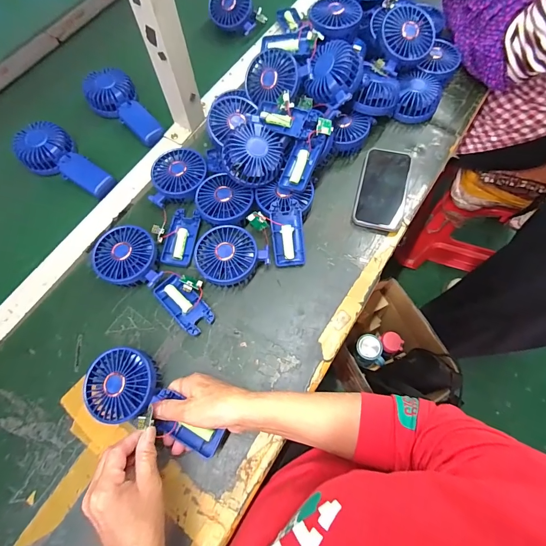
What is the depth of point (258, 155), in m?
0.468
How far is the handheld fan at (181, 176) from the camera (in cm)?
54.9
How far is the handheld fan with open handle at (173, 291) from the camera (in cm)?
48.7
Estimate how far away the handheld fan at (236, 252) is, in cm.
49.2
